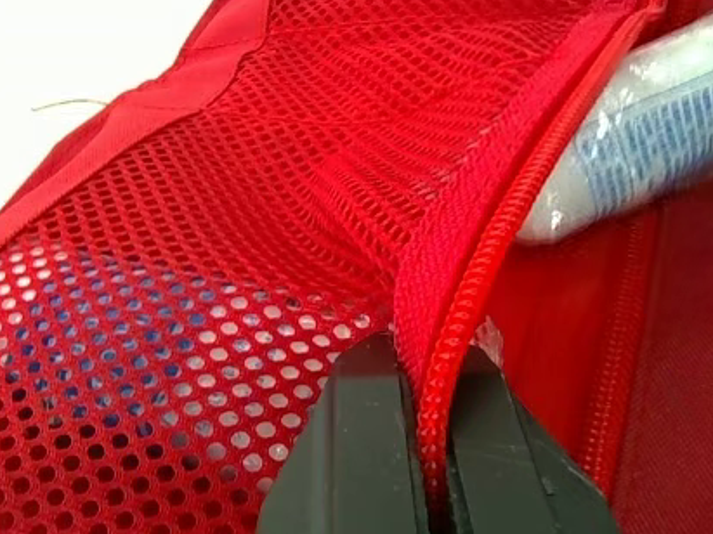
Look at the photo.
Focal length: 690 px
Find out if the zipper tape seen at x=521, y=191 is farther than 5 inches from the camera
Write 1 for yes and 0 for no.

0

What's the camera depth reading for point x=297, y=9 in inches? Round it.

8

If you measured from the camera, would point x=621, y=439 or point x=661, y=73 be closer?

point x=621, y=439

